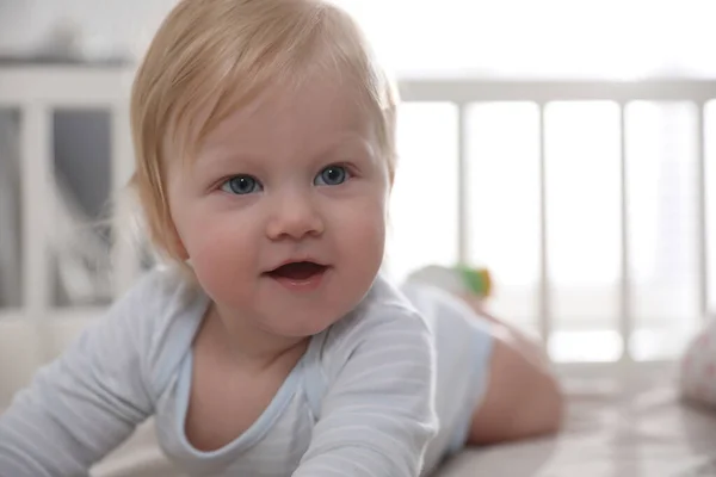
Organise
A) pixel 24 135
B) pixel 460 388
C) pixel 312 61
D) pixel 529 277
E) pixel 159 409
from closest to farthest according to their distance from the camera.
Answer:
pixel 312 61
pixel 159 409
pixel 460 388
pixel 24 135
pixel 529 277

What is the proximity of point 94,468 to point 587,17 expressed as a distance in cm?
181

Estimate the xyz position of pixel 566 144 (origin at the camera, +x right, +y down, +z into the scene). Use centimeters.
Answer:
(53, -24, 263)

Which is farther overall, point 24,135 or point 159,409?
point 24,135

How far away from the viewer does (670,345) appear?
104 inches

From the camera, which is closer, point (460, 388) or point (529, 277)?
point (460, 388)

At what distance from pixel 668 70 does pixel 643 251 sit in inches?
20.0

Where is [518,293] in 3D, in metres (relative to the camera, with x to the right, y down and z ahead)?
(0.45, 0.16, 2.89)

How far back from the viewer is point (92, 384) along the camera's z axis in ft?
2.66

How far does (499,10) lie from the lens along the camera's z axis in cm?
243

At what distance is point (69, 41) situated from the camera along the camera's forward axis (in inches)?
89.5

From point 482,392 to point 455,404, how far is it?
0.05 meters

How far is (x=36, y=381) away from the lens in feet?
2.73

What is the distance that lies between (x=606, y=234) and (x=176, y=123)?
7.03 ft

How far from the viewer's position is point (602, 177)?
2627 mm

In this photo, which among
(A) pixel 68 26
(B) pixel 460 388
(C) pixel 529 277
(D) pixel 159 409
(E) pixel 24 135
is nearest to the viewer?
(D) pixel 159 409

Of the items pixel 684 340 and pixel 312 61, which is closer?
pixel 312 61

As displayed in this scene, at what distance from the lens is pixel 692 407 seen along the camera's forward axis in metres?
1.25

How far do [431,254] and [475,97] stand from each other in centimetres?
110

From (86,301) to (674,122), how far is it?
1.55 m

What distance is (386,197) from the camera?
28.2 inches

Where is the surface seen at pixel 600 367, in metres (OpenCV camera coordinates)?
(0.37, 0.20, 1.56)

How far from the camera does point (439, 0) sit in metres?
2.43
